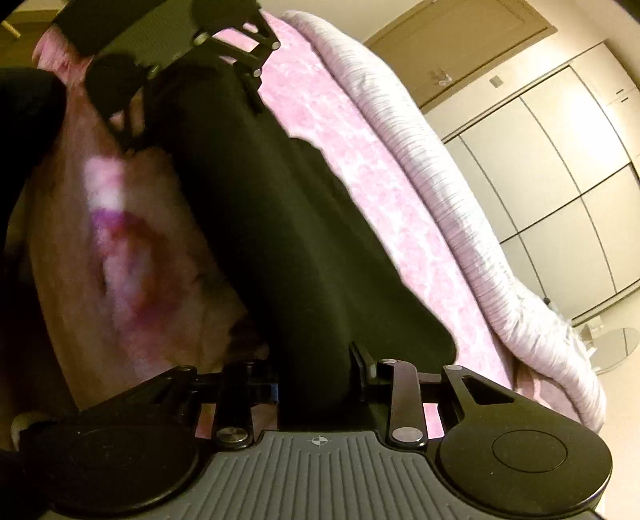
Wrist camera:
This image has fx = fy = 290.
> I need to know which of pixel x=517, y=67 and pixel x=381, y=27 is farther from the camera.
Pixel x=381, y=27.
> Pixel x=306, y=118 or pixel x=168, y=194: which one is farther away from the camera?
Pixel x=306, y=118.
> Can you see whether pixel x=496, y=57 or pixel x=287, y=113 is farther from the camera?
Pixel x=496, y=57.
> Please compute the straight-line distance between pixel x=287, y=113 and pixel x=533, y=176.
Approx. 2.13 metres.
